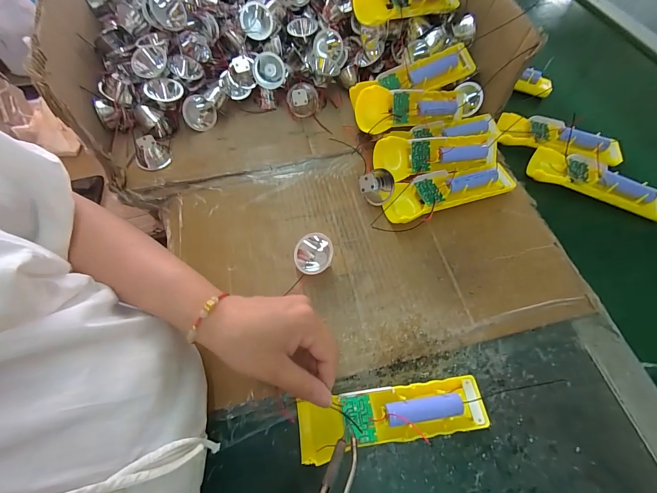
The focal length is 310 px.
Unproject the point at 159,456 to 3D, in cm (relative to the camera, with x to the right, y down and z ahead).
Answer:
(-10.0, 12.4, 18.6)

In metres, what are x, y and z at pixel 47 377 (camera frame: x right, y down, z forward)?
(-0.143, 0.067, 0.160)

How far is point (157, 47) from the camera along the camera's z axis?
0.367 metres

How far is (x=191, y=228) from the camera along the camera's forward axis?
374 millimetres

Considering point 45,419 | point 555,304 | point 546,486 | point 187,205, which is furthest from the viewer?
point 187,205

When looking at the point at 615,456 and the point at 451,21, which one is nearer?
the point at 615,456

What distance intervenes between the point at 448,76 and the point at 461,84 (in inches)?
1.14

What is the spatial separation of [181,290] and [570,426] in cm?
34.6

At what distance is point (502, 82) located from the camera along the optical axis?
1.229ft

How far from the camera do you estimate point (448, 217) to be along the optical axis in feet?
1.214

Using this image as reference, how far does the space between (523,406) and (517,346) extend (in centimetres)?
5.2

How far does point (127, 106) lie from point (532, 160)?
512 mm

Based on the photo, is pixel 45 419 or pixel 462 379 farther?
pixel 462 379

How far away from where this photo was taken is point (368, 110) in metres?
0.370

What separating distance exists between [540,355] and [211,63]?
52.1cm

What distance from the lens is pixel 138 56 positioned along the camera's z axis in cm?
36.7

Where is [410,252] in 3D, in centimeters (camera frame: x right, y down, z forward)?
(9.3, 0.7, 35.5)

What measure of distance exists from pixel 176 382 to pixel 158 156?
27.3cm

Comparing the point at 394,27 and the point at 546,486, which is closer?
the point at 546,486

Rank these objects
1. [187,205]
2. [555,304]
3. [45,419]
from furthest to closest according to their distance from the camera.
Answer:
1. [187,205]
2. [555,304]
3. [45,419]

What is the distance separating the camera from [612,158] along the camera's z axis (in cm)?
39.4

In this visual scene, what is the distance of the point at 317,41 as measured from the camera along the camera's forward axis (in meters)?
0.432

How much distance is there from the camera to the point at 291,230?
1.214 ft
